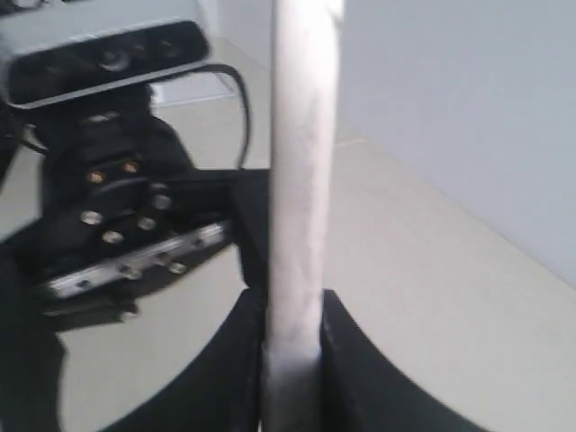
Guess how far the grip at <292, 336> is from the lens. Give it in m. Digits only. 0.086
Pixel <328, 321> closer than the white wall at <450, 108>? Yes
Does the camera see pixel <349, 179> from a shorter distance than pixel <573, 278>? No
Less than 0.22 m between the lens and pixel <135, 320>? No
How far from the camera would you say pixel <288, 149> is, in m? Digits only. 0.075
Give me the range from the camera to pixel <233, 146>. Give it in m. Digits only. 0.908
